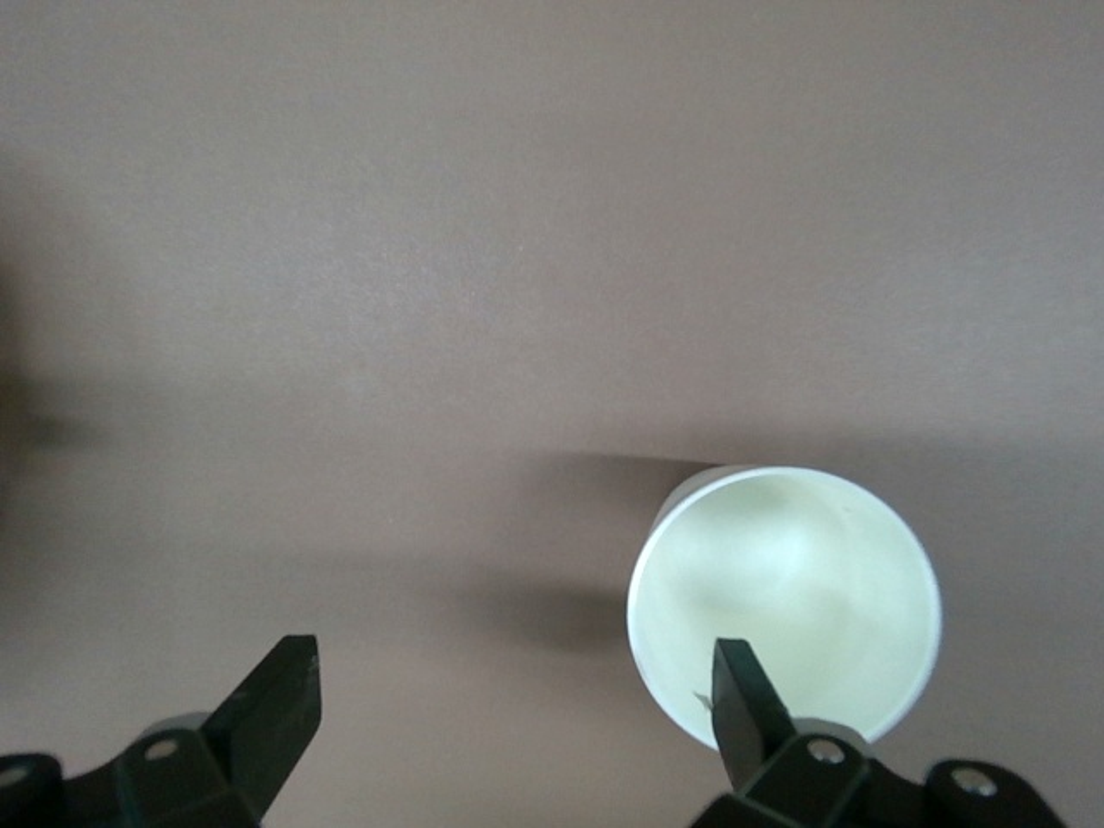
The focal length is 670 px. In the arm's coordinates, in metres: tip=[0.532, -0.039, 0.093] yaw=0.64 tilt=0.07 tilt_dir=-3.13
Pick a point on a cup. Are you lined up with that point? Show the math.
Cup: at (787, 559)
Going straight down, the gripper lands at: (544, 571)
Gap right in the picture: about 0.091 m
Gap up in the picture: about 0.006 m
Picture right, in the arm's axes = (cos(yaw), sin(yaw)) = (cos(0.64), sin(0.64)) = (0.802, 0.597)
Picture up, in the arm's axes = (-sin(yaw), cos(yaw)) = (-0.597, 0.802)
Move = gap right * picture right + gap up * picture up = 0.091 * (0.802, 0.597) + 0.006 * (-0.597, 0.802) = (0.069, 0.059) m
Target = tip + move = (0.532, -0.039) + (0.069, 0.059) = (0.601, 0.020) m
Length of the move = sqrt(0.069^2 + 0.059^2) = 0.091 m
Lined up (within 0.02 m)? 0.091 >= 0.02, so no
